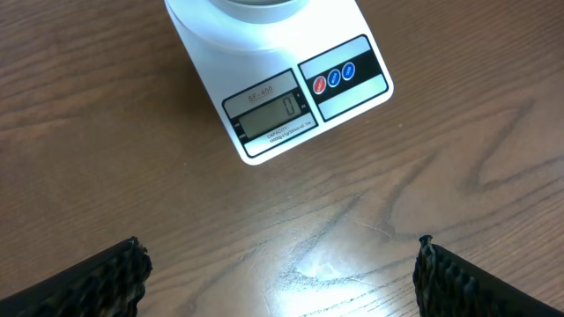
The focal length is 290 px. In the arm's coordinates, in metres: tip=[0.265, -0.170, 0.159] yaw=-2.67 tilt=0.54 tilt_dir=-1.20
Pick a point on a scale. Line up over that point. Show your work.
Scale: at (285, 53)
Spot straight below the gripper: (271, 210)
Error right in the picture ≈ 0.009 m
Error up in the picture ≈ 0.136 m
Picture right, in the arm's axes = (cos(yaw), sin(yaw)) = (cos(-2.67), sin(-2.67)) = (-0.891, -0.454)
Picture up, in the arm's axes = (-sin(yaw), cos(yaw)) = (0.454, -0.891)
Move = error right × picture right + error up × picture up = 0.009 × (-0.891, -0.454) + 0.136 × (0.454, -0.891) = (0.054, -0.125) m
New position = tip + move = (0.265, -0.170) + (0.054, -0.125) = (0.319, -0.295) m
Length of the move = √(0.054² + (-0.125)²) = 0.136 m
Lined up before moving (within 0.02 m)? 0.136 ≥ 0.02, so no
